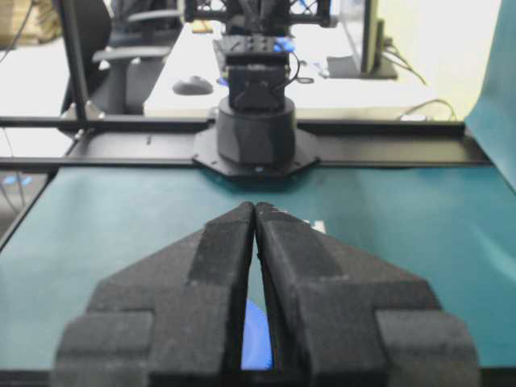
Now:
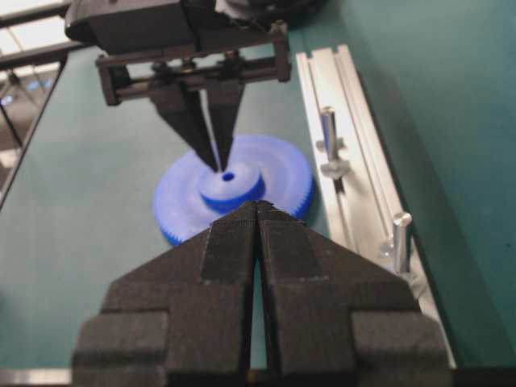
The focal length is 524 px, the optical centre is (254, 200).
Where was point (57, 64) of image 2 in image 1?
[45, 174]
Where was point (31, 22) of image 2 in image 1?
[28, 128]
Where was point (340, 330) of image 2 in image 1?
on the gripper
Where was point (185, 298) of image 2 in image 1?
on the gripper
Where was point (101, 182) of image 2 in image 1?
[65, 309]
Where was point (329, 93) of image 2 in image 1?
hidden
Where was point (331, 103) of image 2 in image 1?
hidden
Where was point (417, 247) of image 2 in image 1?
out of view
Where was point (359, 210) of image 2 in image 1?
out of view
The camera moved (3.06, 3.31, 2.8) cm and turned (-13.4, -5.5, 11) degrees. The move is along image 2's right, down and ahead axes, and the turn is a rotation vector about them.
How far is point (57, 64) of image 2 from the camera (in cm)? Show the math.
Same point in image 1: (45, 174)
Lens distortion: small
Corrected for the turn = (45, 174) rotated by (13.4, 5.5, -11) degrees = (83, 87)
Disparity in x = 83 − 57 = 26 px
Pixels from centre = 83 − 254 = -171 px
Depth = (focal length × move right − pixels from centre × move ahead) ÷ disparity = (524 × 3.06 − (-171) × 2.8) ÷ 26 = (1603.44 − (-478.8)) ÷ 26 = 2082.24 ÷ 26 = 80.1 cm
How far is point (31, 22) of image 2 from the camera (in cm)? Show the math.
Same point in image 1: (28, 128)
Lens distortion: small
Corrected for the turn = (28, 128) rotated by (13.4, 5.5, -11) degrees = (54, 44)
Disparity in x = 54 − 31 = 23 px
Pixels from centre = 54 − 254 = -200 px
Depth = (focal length × move right − pixels from centre × move ahead) ÷ disparity = (524 × 3.06 − (-200) × 2.8) ÷ 23 = (1603.44 − (-560)) ÷ 23 = 2163.44 ÷ 23 = 94.1 cm
